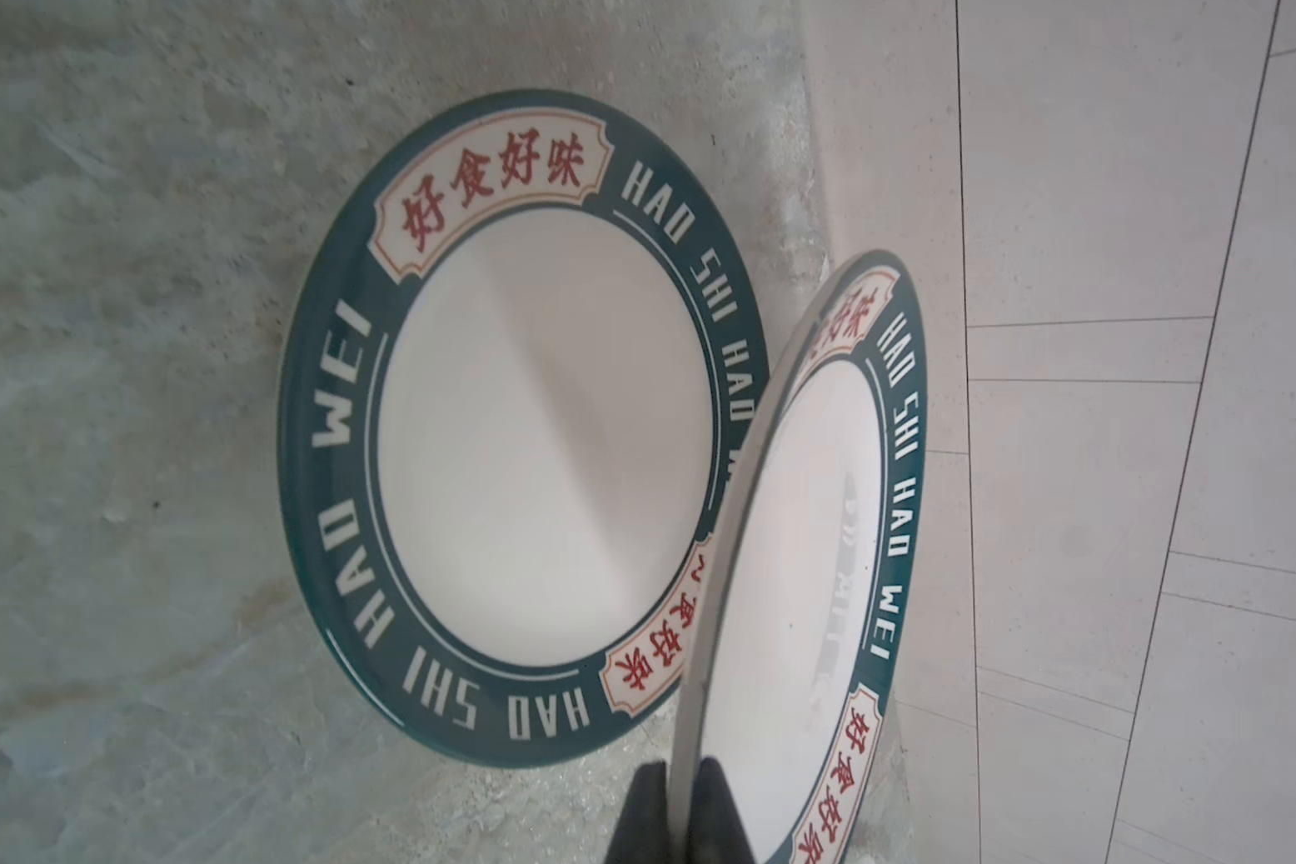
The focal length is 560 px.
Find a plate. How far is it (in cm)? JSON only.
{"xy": [527, 367], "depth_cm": 17.1}
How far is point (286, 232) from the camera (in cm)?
13.1
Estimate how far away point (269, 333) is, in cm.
13.1
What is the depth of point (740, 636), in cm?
14.1
